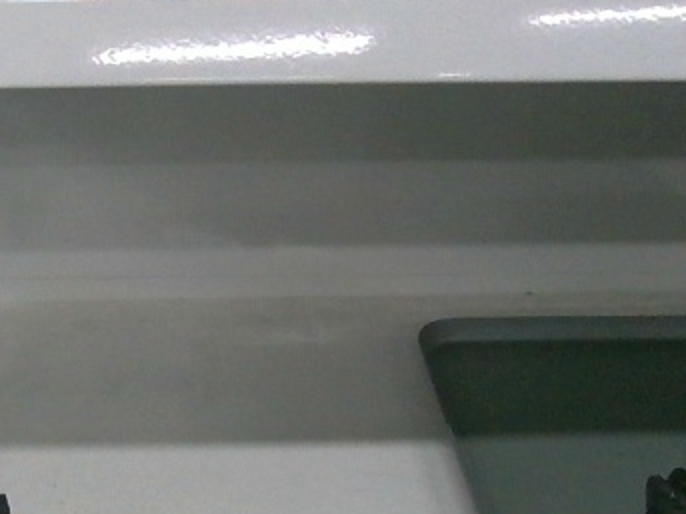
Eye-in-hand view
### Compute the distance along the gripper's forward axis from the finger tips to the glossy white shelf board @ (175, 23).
Close to 0.178 m.

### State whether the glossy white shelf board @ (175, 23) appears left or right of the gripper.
Left, that's it.

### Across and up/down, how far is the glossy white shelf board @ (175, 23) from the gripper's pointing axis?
Shift 0.031 m left and 0.025 m up.

